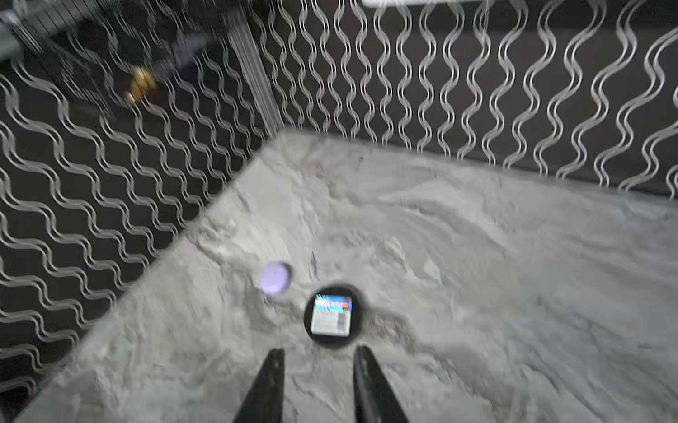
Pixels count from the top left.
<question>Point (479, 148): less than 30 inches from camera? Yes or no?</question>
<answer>Yes.</answer>
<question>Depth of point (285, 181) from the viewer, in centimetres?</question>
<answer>66.9 centimetres.</answer>
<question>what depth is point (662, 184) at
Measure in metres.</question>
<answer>0.501 metres.</answer>
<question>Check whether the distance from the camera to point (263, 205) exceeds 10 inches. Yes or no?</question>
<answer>Yes.</answer>
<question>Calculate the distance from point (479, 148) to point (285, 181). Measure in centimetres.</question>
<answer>40.3 centimetres.</answer>
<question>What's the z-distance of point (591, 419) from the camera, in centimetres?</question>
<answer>34.3 centimetres.</answer>
